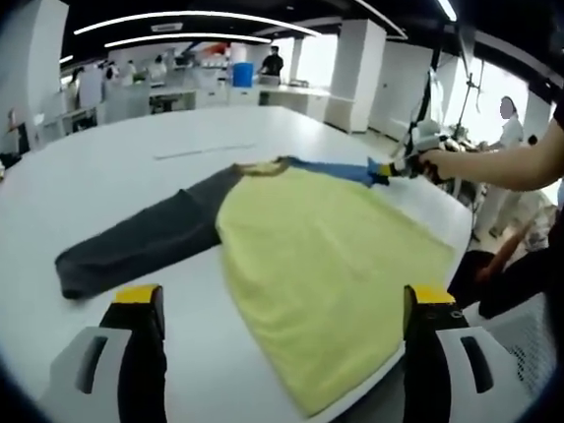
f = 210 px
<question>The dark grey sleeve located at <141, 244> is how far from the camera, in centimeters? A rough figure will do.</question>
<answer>About 23 cm.</answer>
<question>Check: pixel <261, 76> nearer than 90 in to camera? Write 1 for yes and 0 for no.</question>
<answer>0</answer>
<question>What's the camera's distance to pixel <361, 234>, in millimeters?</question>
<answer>311 mm from the camera.</answer>
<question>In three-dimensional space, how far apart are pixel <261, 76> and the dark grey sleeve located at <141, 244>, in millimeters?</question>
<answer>Around 3843 mm.</answer>
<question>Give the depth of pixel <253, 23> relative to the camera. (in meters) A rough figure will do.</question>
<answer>4.31 m, roughly.</answer>
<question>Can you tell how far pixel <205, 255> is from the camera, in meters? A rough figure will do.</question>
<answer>0.25 m or so.</answer>
